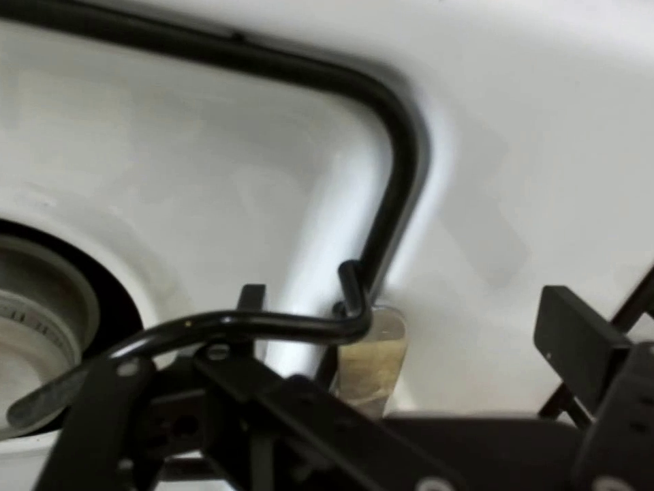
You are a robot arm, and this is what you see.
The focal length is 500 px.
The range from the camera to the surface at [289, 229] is 15.6 centimetres.
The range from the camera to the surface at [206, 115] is 13.0 centimetres.
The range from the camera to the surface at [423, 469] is 7.3 centimetres.
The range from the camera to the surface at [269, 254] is 16.2 centimetres.
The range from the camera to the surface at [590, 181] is 15.2 centimetres.
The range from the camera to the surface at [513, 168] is 14.5 centimetres.
